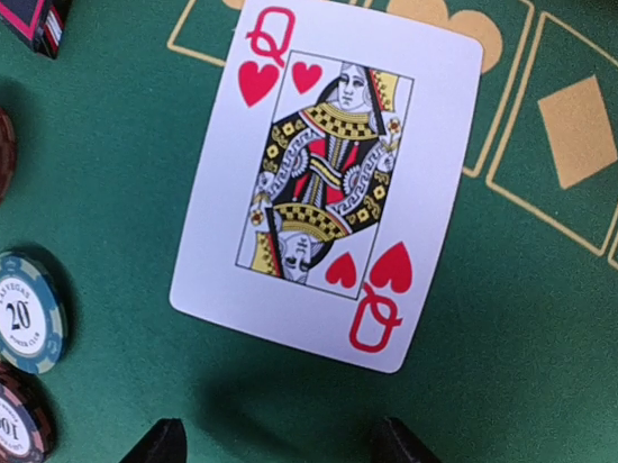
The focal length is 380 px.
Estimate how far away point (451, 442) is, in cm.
8.9
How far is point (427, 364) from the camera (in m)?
0.089
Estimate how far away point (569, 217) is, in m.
0.078
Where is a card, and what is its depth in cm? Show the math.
Location: (337, 139)
Opposite edges: (203, 145), (451, 210)
Size in pixels = sqrt((451 - 203)^2 + (210 - 145)^2) = 256 px
Real size ≈ 6.3 cm
Distance = focal length * real size / size in pixels = 380 * 6.3 / 256 = 9.4 cm
